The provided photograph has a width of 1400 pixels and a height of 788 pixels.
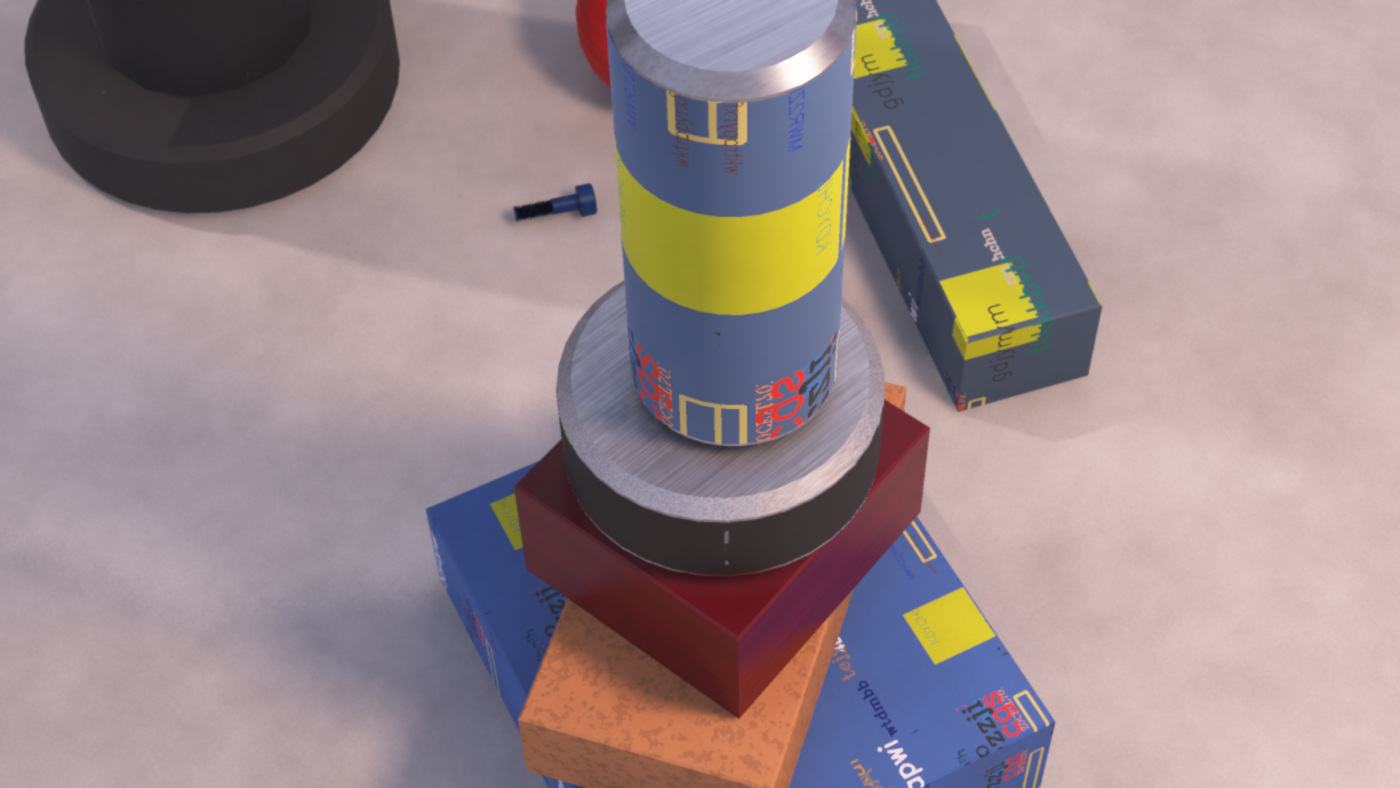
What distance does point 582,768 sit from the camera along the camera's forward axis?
636 millimetres

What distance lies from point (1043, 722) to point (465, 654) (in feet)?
0.604

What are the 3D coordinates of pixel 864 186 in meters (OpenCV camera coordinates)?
(0.058, -0.073, 0.809)

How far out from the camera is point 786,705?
624 mm

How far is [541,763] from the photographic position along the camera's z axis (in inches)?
25.26

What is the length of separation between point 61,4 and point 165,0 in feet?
0.282

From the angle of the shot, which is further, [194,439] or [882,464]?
[194,439]

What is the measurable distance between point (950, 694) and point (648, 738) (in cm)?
9.6

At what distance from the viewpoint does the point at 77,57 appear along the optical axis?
0.826 metres

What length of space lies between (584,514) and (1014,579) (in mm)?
183

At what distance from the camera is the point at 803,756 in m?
0.651

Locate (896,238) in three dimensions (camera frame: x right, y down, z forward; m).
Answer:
(0.067, -0.053, 0.787)

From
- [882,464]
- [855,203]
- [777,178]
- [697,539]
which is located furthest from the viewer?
[855,203]

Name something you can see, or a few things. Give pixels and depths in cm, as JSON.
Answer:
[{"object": "can", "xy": [732, 206], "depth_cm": 49.8}, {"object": "bolt", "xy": [561, 204], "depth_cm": 81.7}]

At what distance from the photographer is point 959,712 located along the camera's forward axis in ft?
2.159

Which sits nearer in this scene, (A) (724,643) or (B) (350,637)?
(A) (724,643)

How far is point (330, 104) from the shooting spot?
81.3cm

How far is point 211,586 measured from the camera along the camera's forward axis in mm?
737
